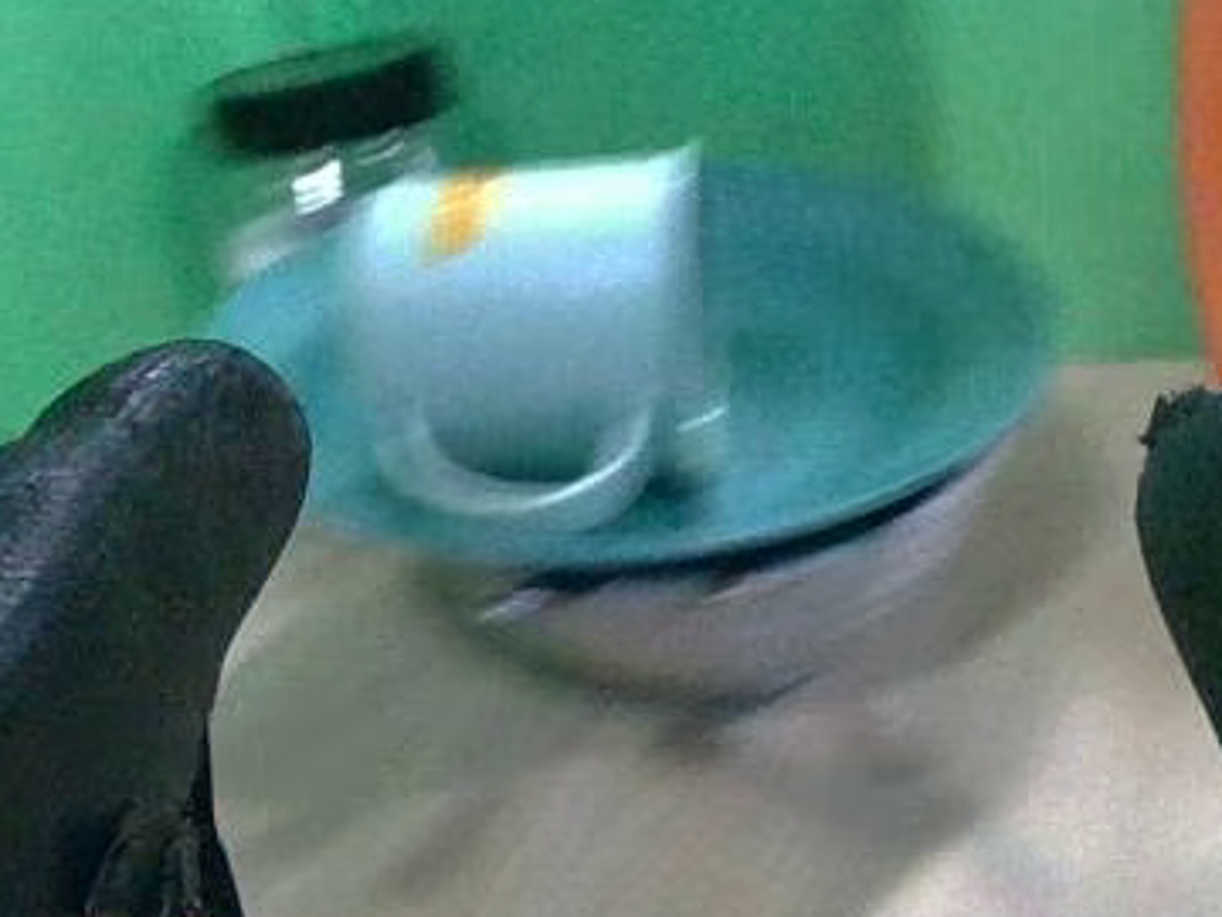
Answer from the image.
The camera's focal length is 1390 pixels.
Input: Does a 13 centimeters opening suffice to grasp the white mug at pixel (538, 375) across its width? Answer yes or no.
Output: Yes.
Input: Range to the white mug at pixel (538, 375)?
Output: 29.3 centimeters.
